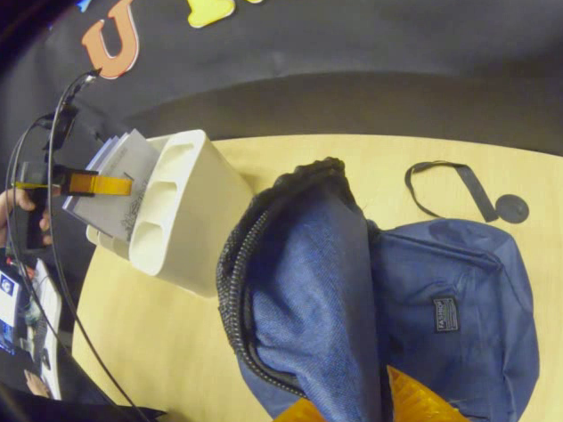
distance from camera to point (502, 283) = 257 mm.
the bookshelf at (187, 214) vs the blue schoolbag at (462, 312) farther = The bookshelf.
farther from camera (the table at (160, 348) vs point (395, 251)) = The table at (160, 348).
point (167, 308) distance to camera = 570 mm.
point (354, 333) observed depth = 93 mm.
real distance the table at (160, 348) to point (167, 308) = 100 mm.
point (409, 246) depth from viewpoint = 307 mm.
